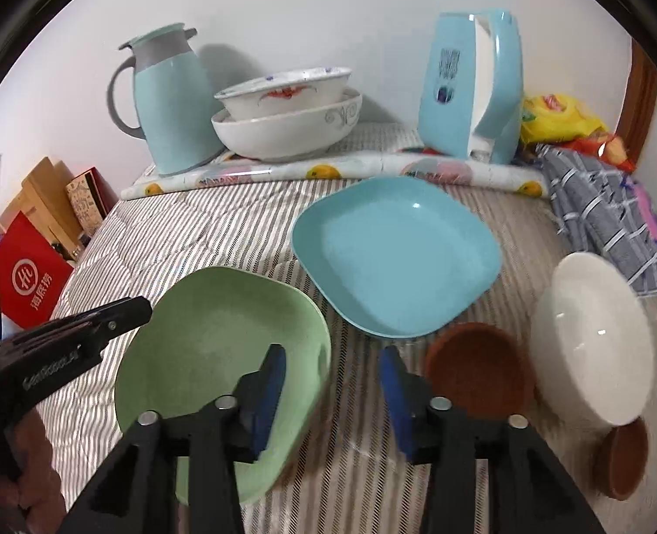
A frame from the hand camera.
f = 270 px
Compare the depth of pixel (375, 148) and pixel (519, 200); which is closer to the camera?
pixel (519, 200)

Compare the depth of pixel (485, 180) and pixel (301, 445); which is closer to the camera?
pixel (301, 445)

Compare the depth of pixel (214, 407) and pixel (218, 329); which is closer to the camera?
pixel (214, 407)

